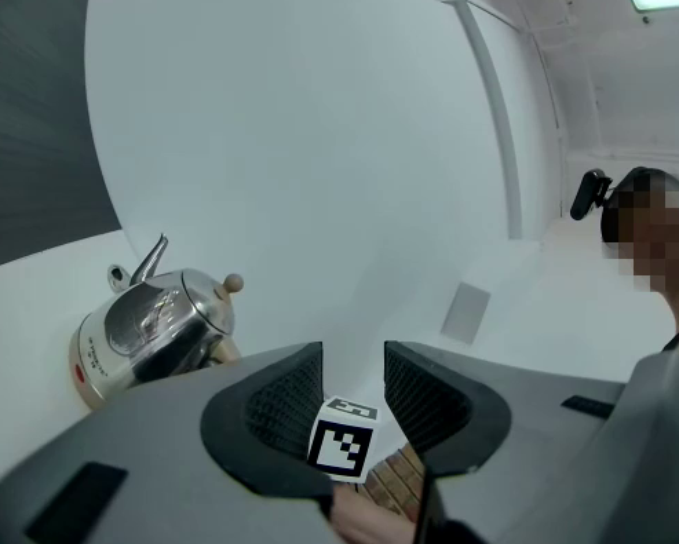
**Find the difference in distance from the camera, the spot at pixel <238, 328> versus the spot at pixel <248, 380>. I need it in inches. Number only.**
16.2

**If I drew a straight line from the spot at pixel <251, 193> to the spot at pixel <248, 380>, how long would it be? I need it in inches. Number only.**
16.9

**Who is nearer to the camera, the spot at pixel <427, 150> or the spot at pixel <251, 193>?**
spot at pixel <251, 193>

